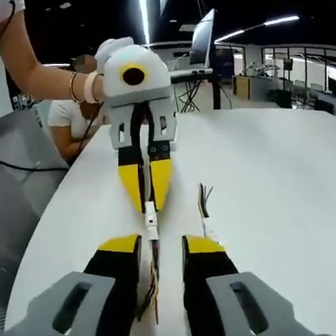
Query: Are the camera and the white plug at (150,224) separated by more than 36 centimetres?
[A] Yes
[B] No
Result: [B] No
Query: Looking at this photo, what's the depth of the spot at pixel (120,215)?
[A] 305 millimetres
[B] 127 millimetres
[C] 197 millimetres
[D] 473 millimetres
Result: [C] 197 millimetres
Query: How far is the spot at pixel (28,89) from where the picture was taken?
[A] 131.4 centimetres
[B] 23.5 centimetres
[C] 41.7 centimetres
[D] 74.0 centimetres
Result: [B] 23.5 centimetres
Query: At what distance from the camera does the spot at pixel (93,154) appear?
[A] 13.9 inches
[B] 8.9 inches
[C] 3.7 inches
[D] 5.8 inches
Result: [A] 13.9 inches
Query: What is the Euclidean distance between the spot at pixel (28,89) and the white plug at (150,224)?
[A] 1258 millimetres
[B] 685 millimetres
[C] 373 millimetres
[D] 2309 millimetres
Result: [C] 373 millimetres
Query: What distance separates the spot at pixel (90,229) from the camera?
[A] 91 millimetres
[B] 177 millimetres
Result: [B] 177 millimetres
